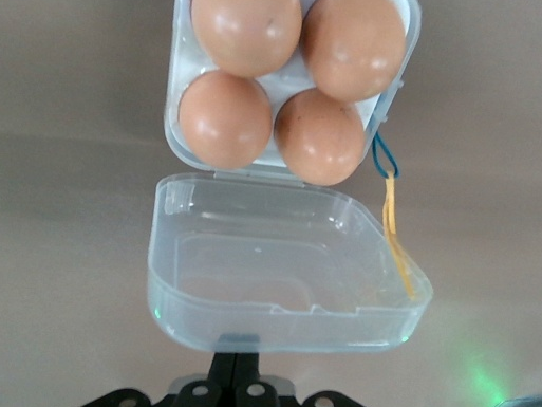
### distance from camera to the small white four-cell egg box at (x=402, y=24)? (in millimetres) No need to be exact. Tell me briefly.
In camera coordinates, the small white four-cell egg box at (x=402, y=24) has a depth of 165mm.

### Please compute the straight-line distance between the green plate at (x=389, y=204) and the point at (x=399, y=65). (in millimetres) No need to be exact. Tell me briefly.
There isn't a green plate in this view.

